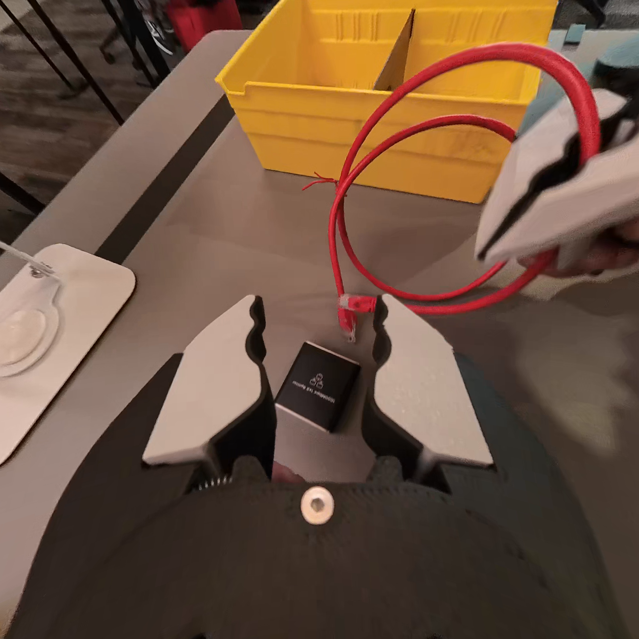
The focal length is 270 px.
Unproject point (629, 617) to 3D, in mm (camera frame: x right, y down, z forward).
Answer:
(179, 172, 155)

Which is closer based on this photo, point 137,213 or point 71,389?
point 71,389

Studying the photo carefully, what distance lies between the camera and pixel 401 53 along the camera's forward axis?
31.0 cm

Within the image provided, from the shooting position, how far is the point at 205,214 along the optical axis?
1.095 ft

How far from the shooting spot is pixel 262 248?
11.80 inches

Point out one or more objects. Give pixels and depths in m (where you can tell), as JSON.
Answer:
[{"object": "yellow bin", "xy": [380, 86]}, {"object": "table", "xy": [224, 242], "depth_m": 0.311}, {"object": "red ethernet cord", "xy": [382, 149]}, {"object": "small black switch box", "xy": [318, 387], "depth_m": 0.210}]

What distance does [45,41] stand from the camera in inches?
103.09

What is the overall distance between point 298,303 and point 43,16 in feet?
5.309

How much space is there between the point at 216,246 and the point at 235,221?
41mm

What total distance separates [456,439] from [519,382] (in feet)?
0.641

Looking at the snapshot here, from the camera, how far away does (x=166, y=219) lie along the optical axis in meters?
0.339

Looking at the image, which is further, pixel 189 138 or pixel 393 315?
pixel 189 138

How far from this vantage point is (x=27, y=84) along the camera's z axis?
2270mm

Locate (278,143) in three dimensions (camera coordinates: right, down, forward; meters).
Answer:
(-0.047, -0.199, 0.303)

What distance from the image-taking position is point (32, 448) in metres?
0.243

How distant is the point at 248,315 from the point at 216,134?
1.356ft

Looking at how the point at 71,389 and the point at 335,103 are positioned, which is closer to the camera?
the point at 335,103

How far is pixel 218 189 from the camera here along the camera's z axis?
0.348 m
